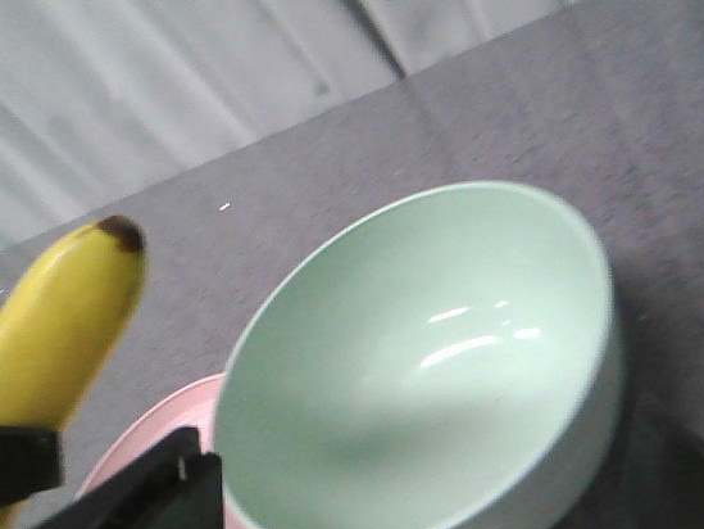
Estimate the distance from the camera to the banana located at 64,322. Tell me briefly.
About 8.3 inches.
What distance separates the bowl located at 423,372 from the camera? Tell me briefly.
14.4 inches.
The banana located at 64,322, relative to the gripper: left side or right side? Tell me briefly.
My answer: left.
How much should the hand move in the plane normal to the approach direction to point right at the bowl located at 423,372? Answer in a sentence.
Move the gripper 0.2 inches right and 4.0 inches down.
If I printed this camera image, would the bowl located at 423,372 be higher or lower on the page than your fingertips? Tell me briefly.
The bowl located at 423,372 is higher in the camera image.
